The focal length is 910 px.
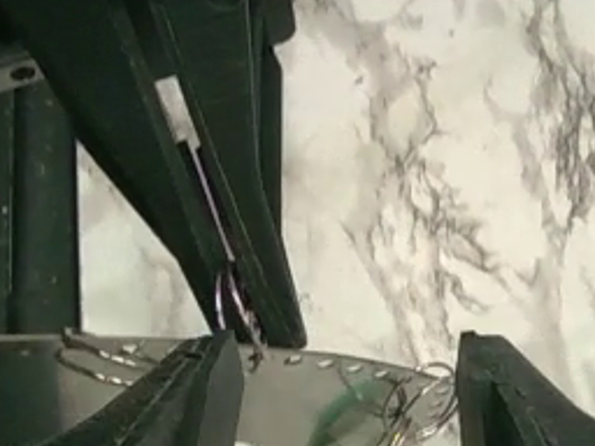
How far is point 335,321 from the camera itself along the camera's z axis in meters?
0.48

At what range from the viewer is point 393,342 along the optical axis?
1.589 feet

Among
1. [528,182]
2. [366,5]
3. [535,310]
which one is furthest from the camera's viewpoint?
[366,5]

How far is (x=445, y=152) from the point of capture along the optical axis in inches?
21.76

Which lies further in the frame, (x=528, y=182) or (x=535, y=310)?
(x=528, y=182)

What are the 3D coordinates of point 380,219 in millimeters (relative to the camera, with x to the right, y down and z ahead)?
(48, -2, 519)

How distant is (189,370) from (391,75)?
1.537 ft

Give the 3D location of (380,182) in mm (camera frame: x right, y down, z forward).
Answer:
(49, -24, 532)

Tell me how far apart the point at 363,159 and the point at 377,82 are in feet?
0.19

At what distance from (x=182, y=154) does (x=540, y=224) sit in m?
0.39

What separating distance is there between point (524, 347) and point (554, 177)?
0.12 m

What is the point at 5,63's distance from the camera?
22.4cm

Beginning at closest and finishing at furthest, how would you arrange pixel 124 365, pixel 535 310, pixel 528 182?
pixel 124 365 → pixel 535 310 → pixel 528 182

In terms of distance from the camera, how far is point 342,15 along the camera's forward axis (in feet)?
1.93

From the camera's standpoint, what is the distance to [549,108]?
588 millimetres

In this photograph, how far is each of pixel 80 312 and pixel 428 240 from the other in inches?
7.65

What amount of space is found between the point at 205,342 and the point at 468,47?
0.49 meters

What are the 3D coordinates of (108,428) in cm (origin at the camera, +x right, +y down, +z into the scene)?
(-2.1, 2.3, 10.2)

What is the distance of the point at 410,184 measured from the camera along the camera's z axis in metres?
0.54

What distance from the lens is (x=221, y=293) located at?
0.622ft

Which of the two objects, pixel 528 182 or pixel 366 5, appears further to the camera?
pixel 366 5

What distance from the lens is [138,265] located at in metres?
0.48

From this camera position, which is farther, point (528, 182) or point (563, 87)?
point (563, 87)
